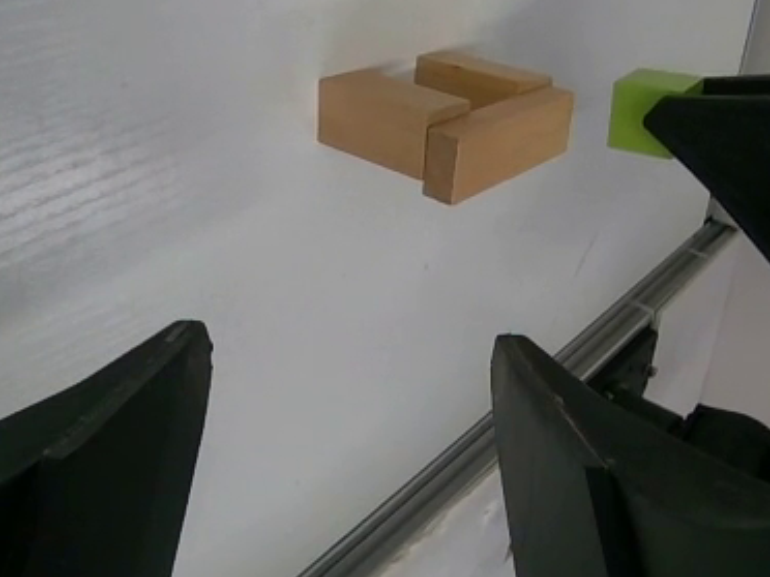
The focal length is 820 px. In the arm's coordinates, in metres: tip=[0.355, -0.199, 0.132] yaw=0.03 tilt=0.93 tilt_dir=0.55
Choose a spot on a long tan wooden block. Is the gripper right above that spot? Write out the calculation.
Long tan wooden block: pixel (477, 152)
Going straight down, the gripper lands at: (21, 181)
Offset right in the picture: about 0.123 m
Offset up in the picture: about -0.010 m (as if seen from straight overhead; perspective puts the point's pixel above the landing spot)
Picture right, in the arm's axes = (cos(yaw), sin(yaw)) = (cos(0.03), sin(0.03)) = (1.000, 0.030)
Picture up, in the arm's axes = (-sin(yaw), cos(yaw)) = (-0.030, 1.000)
Move = offset right * picture right + offset up * picture up = 0.123 * (1.000, 0.030) + (-0.010) * (-0.030, 1.000) = (0.123, -0.006) m
Target = tip + move = (0.355, -0.199) + (0.123, -0.006) = (0.478, -0.205) m
Distance to move = sqrt(0.123^2 + (-0.006)^2) = 0.123 m
Lined up (within 0.02 m)? 0.123 >= 0.02, so no
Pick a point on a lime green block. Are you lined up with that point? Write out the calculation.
Lime green block: pixel (642, 89)
Going straight down, the gripper lands at: (21, 181)
Offset right in the picture: about 0.180 m
Offset up in the picture: about 0.006 m
Picture right, in the arm's axes = (cos(yaw), sin(yaw)) = (cos(0.03), sin(0.03)) = (1.000, 0.030)
Picture up, in the arm's axes = (-sin(yaw), cos(yaw)) = (-0.030, 1.000)
Move = offset right * picture right + offset up * picture up = 0.180 * (1.000, 0.030) + 0.006 * (-0.030, 1.000) = (0.180, 0.011) m
Target = tip + move = (0.355, -0.199) + (0.180, 0.011) = (0.535, -0.188) m
Distance to move = sqrt(0.180^2 + 0.011^2) = 0.180 m
Lined up (within 0.02 m)? 0.180 >= 0.02, so no
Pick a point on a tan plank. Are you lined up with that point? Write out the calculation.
Tan plank: pixel (450, 71)
Going straight down, the gripper lands at: (21, 181)
Offset right in the picture: about 0.169 m
Offset up in the picture: about 0.001 m
Picture right, in the arm's axes = (cos(yaw), sin(yaw)) = (cos(0.03), sin(0.03)) = (1.000, 0.030)
Picture up, in the arm's axes = (-sin(yaw), cos(yaw)) = (-0.030, 1.000)
Move = offset right * picture right + offset up * picture up = 0.169 * (1.000, 0.030) + 0.001 * (-0.030, 1.000) = (0.169, 0.006) m
Target = tip + move = (0.355, -0.199) + (0.169, 0.006) = (0.524, -0.193) m
Distance to move = sqrt(0.169^2 + 0.006^2) = 0.169 m
Lined up (within 0.02 m)? 0.169 >= 0.02, so no
